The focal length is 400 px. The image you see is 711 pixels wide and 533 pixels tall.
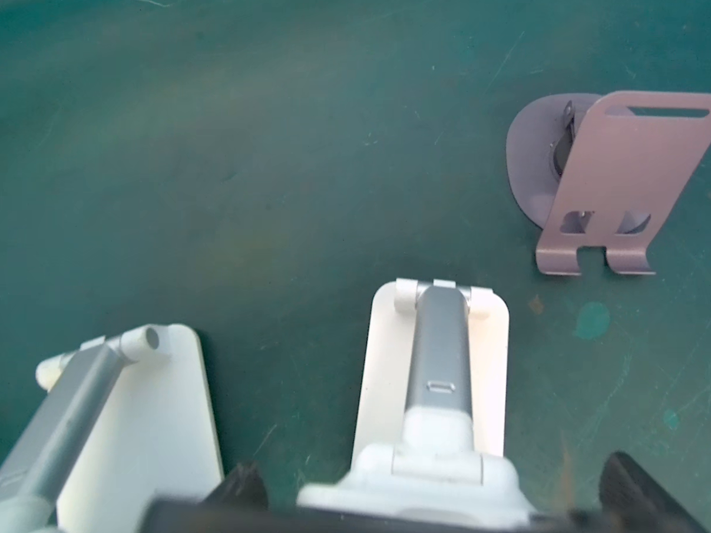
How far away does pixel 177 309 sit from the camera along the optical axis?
21.6cm

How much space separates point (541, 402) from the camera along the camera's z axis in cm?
17.6

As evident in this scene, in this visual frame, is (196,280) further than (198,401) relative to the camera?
Yes

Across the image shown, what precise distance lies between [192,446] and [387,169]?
0.514 feet

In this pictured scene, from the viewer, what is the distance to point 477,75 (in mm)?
227

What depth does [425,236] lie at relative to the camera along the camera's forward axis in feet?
0.68

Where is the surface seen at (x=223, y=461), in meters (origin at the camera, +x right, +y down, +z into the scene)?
(-0.058, 0.083, 0.193)

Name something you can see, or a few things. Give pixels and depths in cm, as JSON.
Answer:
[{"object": "white phone stand", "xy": [439, 356], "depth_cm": 13.6}, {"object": "empty grey stand", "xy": [628, 172], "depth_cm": 15.3}]

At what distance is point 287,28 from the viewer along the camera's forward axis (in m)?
0.25

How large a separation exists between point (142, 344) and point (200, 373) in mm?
26

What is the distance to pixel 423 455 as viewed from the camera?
0.10 m

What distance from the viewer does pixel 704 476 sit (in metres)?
0.16

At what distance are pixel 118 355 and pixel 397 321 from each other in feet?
0.39

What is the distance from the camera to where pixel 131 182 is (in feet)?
0.79

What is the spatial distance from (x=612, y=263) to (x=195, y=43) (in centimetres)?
26.8

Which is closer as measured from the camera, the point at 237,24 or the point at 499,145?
the point at 499,145

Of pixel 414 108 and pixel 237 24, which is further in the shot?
pixel 237 24

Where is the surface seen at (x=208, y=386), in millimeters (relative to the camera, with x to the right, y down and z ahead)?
(-68, 53, 203)
